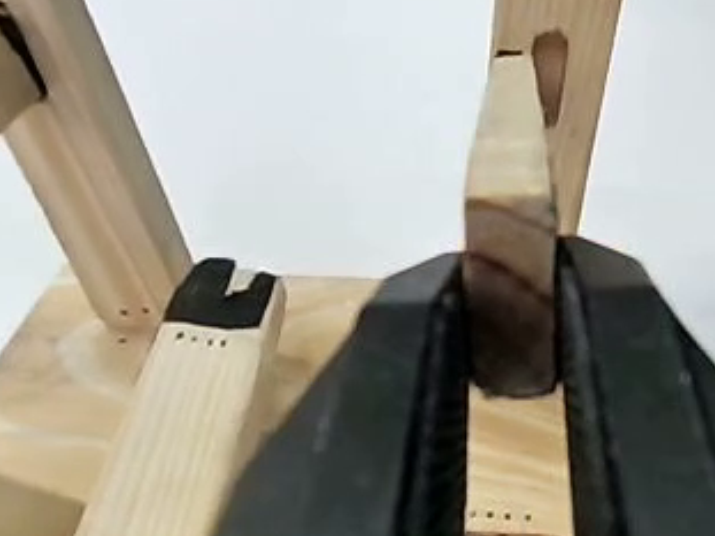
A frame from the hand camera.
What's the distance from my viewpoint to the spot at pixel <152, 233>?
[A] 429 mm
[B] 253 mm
[B] 253 mm
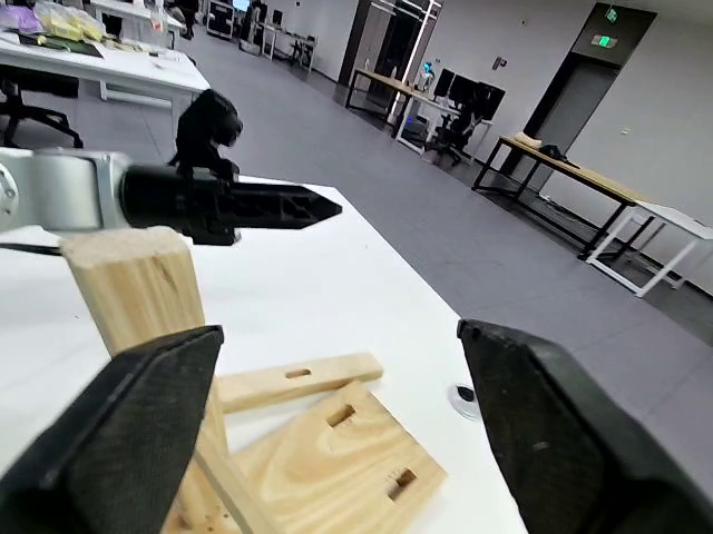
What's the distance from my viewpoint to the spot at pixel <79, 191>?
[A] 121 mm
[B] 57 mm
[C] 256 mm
[C] 256 mm
